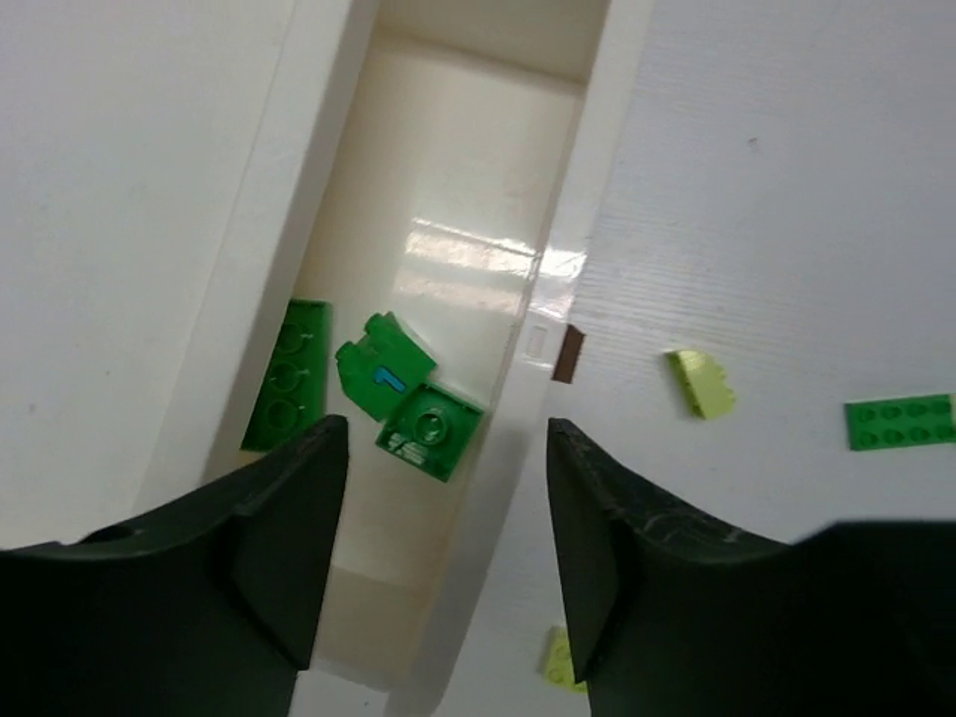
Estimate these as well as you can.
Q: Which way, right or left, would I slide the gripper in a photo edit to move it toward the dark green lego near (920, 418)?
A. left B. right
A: B
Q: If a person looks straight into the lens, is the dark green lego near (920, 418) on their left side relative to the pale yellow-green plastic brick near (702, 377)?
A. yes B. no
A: A
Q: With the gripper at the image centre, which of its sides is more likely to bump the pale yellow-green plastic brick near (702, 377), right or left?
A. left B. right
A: B
